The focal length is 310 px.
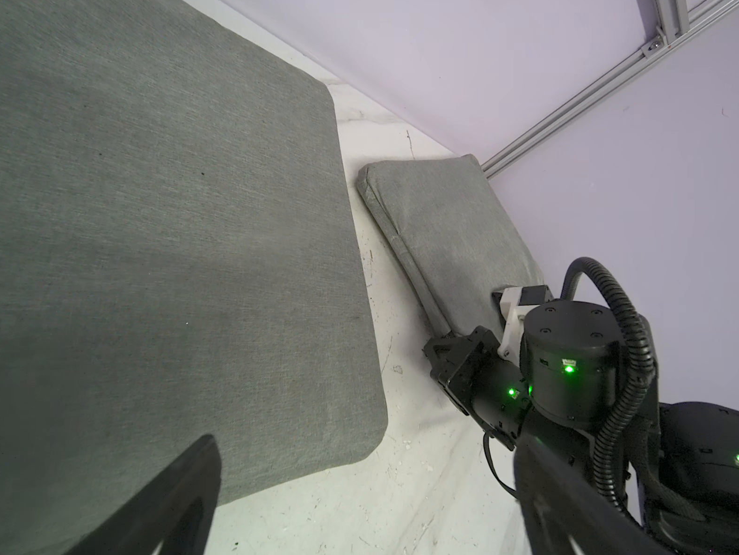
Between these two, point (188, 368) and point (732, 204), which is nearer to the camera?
point (188, 368)

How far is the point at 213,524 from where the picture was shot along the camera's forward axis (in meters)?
0.201

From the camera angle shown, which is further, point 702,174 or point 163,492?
point 702,174

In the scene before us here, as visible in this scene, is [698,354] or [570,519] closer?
[570,519]

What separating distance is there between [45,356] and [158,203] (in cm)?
9.5

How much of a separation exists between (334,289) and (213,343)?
11.1cm

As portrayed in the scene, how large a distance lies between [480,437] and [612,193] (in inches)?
22.08

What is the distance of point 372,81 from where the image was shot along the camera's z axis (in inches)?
21.55

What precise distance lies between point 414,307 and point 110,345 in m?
0.309

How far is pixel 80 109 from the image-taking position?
185 millimetres

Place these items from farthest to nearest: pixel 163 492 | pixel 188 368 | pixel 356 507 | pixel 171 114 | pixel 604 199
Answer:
pixel 604 199 > pixel 356 507 > pixel 171 114 > pixel 188 368 > pixel 163 492

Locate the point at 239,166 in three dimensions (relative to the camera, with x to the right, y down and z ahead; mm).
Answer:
(-105, -84, 254)

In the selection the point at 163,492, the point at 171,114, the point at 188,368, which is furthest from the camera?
the point at 171,114

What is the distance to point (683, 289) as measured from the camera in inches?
21.72

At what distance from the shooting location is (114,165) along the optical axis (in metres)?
0.187

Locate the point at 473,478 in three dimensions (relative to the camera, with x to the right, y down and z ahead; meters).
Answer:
(0.122, 0.221, 0.370)

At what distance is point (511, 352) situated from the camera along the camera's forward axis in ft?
0.955

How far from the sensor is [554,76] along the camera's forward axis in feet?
2.043

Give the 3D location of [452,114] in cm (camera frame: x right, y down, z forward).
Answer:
(17.4, -31.8, 65.0)

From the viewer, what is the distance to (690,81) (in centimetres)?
57.1

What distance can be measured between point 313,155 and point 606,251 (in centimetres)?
63.4

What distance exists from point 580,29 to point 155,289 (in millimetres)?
745

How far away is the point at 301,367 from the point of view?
234mm
